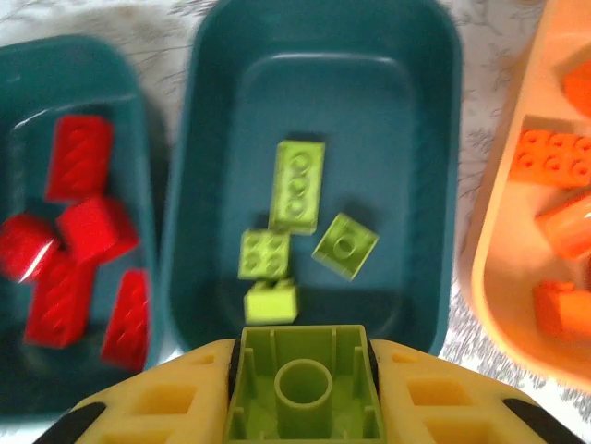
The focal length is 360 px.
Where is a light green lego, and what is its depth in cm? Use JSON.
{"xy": [347, 242], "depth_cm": 24.3}
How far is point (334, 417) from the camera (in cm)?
9.1
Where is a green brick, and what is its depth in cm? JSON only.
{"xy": [265, 247], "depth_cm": 24.9}
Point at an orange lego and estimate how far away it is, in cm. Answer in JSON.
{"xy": [548, 159], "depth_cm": 23.2}
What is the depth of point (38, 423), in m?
0.215
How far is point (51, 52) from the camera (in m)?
0.239
